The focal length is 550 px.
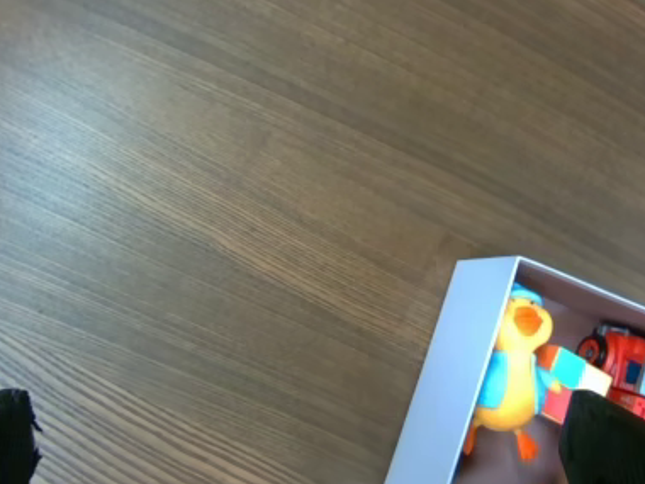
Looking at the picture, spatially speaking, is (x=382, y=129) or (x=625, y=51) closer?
(x=382, y=129)

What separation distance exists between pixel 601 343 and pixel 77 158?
42.9 cm

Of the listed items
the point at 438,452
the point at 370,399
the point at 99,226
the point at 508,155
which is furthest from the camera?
the point at 508,155

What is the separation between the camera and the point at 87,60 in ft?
1.345

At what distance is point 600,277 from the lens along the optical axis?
481mm

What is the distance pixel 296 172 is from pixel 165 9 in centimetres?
16.6

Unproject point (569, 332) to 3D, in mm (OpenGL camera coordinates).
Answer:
(206, -75, -470)

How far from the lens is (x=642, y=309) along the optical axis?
15.38 inches

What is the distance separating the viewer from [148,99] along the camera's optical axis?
41.7 centimetres

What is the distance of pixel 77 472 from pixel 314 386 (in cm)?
18.0

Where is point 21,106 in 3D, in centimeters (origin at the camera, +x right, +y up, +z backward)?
(-22.5, 10.1, -39.8)

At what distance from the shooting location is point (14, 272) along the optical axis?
38.8cm

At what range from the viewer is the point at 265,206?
1.406ft

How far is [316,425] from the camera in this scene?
0.423m

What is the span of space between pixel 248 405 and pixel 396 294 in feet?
0.466

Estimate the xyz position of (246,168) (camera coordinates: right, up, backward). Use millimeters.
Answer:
(-59, 57, -428)

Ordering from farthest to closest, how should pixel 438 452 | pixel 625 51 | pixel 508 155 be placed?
pixel 625 51 → pixel 508 155 → pixel 438 452

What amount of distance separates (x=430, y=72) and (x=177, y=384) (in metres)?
0.324

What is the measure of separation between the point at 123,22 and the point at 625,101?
440 millimetres

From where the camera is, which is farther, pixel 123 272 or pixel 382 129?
pixel 382 129

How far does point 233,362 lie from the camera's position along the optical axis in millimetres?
414

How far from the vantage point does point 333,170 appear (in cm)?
44.2

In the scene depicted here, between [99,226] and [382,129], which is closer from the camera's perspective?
[99,226]
